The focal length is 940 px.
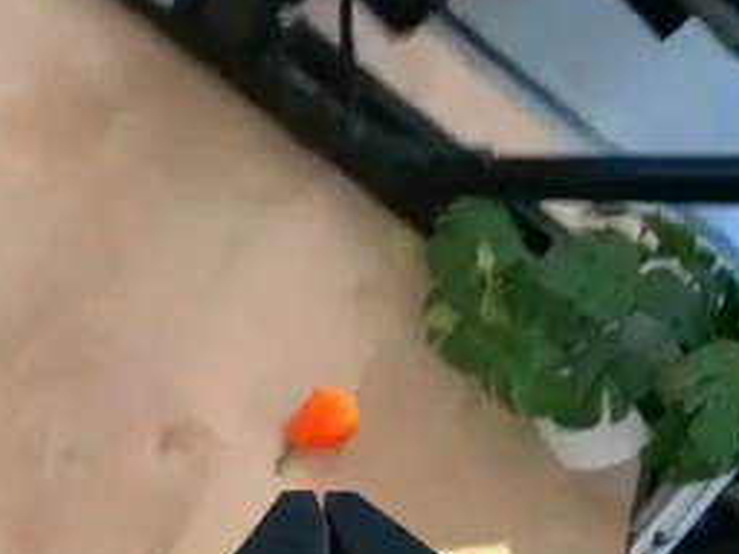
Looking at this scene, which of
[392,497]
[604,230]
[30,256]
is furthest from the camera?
[604,230]

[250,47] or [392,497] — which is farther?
[250,47]

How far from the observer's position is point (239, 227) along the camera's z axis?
20.19 inches

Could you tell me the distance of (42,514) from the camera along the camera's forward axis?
367 millimetres

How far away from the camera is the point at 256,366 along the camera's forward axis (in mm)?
470

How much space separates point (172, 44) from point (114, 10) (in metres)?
0.039

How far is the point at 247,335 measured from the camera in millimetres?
478

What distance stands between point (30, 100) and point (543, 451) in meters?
0.345

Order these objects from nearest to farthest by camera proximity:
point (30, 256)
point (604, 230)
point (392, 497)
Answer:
point (30, 256) < point (392, 497) < point (604, 230)

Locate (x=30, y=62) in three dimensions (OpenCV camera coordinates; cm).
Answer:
(-18.1, -11.4, 49.0)

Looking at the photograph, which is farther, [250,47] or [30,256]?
[250,47]

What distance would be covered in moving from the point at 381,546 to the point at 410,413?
42.8 centimetres

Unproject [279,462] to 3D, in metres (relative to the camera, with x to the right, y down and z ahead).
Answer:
(-0.044, 0.090, 0.449)

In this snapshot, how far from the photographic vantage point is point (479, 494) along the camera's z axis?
1.677 feet

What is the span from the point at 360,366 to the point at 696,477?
0.178 m

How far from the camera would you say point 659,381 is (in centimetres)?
50.1

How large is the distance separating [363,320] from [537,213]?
11.8 centimetres

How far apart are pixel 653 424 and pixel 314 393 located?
176 mm

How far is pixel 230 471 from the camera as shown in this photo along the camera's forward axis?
16.91 inches

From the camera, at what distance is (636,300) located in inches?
20.05

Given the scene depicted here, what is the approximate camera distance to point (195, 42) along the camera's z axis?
559mm

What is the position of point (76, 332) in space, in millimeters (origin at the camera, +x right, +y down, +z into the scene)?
(-136, 25, 421)
